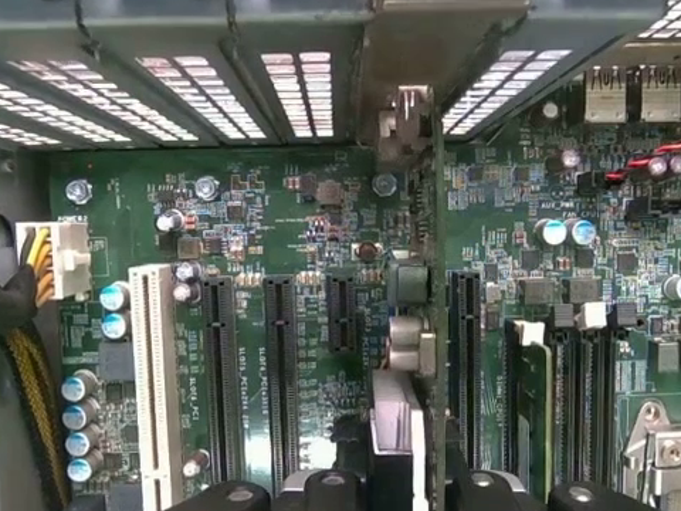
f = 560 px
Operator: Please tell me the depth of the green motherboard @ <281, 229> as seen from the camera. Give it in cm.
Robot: 18.7 cm
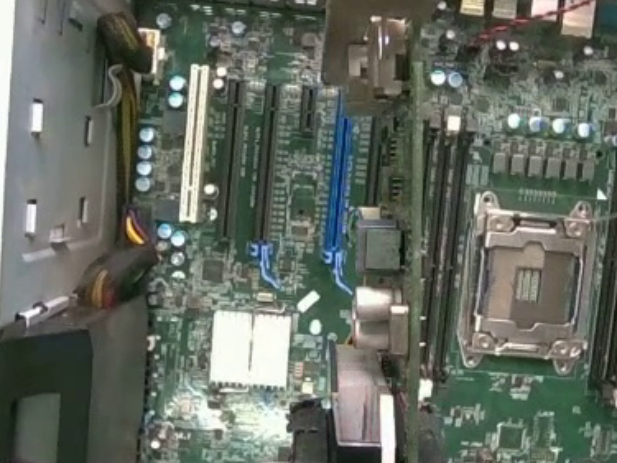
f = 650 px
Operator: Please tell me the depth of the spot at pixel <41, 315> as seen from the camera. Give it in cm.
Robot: 26.1 cm
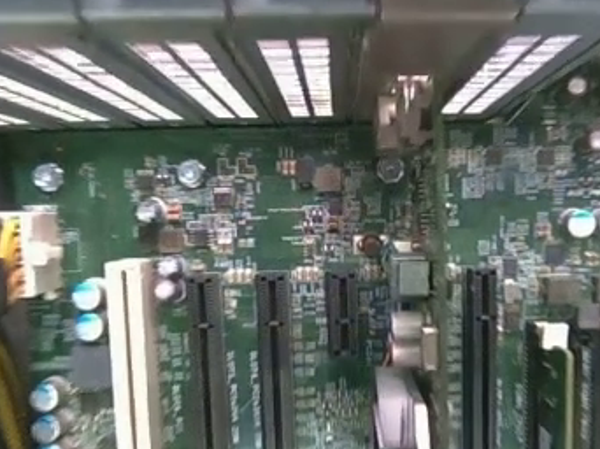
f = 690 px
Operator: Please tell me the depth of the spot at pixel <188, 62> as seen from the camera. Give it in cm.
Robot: 12.9 cm
